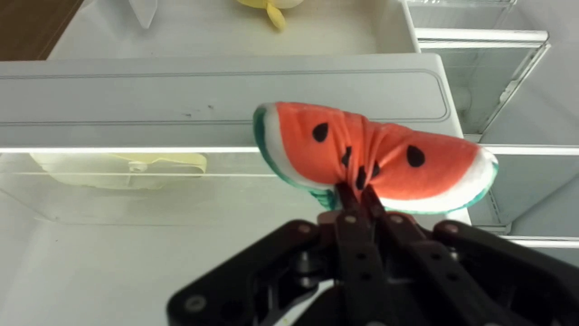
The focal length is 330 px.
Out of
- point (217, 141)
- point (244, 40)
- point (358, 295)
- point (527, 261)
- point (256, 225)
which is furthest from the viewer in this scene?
point (244, 40)

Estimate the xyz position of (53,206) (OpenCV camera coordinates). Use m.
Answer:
(-0.247, 0.045, 0.348)

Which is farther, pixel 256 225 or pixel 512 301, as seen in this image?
pixel 256 225

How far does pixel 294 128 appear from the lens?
161 mm

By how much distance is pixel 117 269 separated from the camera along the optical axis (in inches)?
13.20

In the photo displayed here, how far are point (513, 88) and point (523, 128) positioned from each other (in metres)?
0.122

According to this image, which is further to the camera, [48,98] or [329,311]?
[48,98]

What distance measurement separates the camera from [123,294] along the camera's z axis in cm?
32.3

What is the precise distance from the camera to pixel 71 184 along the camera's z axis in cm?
34.3

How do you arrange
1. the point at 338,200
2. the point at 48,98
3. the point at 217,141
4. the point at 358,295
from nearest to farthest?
the point at 358,295 < the point at 338,200 < the point at 217,141 < the point at 48,98

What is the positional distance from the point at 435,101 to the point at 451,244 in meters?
0.138

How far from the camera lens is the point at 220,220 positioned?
0.351 metres

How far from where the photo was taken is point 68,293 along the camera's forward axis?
0.328 metres

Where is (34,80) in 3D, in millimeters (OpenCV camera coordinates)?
(-198, -64, 258)

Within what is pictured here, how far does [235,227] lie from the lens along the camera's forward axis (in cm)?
34.6

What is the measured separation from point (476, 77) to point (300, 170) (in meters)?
1.133

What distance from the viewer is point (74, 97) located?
9.66 inches

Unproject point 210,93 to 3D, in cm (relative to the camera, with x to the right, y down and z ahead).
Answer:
(-5.8, -5.0, 24.0)

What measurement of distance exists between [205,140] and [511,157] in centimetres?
96.4

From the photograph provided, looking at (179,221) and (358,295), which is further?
(179,221)

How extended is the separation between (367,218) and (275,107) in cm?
7.0

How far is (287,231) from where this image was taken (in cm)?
11.9

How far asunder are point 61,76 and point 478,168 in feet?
0.962
